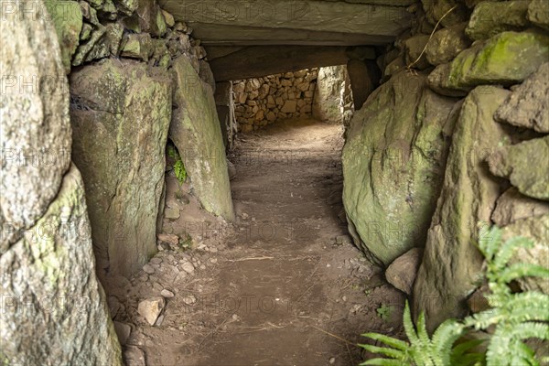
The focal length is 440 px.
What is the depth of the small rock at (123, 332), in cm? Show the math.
Endpoints: (115, 321), (123, 345)
Real span: about 17.8 cm
Span in pixels = sqrt((123 - 115)^2 + (345 - 321)^2) = 25 px
Distance from the camera = focal length * real span / span in pixels = 440 * 17.8 / 25 = 313.3 cm
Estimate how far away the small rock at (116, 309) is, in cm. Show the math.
Endpoints: (109, 296), (115, 318)
Real span: about 16.6 cm
Span in pixels = sqrt((115 - 109)^2 + (318 - 296)^2) = 23 px
Distance from the camera = focal length * real span / span in pixels = 440 * 16.6 / 23 = 317.6 cm
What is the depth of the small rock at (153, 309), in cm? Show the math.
Endpoints: (151, 297), (151, 325)
Real span: about 21.6 cm
Span in pixels = 325 - 297 = 28 px
Distance from the camera = focal length * real span / span in pixels = 440 * 21.6 / 28 = 339.4 cm
